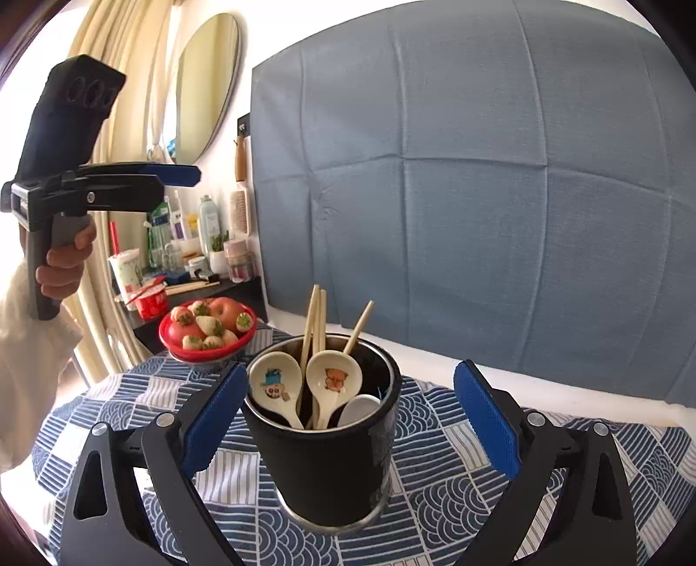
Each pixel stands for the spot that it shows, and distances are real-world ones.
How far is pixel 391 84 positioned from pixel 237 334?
18.62 inches

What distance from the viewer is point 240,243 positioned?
612 mm

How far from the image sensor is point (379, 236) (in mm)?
418

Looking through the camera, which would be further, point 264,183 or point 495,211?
point 264,183

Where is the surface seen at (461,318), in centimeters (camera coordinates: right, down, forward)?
(17.3, 4.2, 37.9)

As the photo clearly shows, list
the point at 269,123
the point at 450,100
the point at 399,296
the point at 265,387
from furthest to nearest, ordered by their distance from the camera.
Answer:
the point at 269,123, the point at 399,296, the point at 450,100, the point at 265,387

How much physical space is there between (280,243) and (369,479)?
505 mm

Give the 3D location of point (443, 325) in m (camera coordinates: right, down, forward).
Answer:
(0.152, 0.055, 0.401)

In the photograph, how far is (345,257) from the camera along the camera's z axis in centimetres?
47.3

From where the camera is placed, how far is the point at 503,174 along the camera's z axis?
10.97 inches

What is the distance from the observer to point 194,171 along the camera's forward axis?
18.1cm

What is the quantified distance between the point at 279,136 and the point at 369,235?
29.2cm

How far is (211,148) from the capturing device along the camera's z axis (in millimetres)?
635

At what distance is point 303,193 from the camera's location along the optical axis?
19.13 inches

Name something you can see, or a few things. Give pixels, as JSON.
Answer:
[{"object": "oval wall mirror", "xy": [208, 87]}]

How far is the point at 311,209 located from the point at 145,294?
0.385m

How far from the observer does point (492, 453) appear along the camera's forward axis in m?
0.067

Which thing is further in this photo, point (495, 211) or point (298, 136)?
point (298, 136)
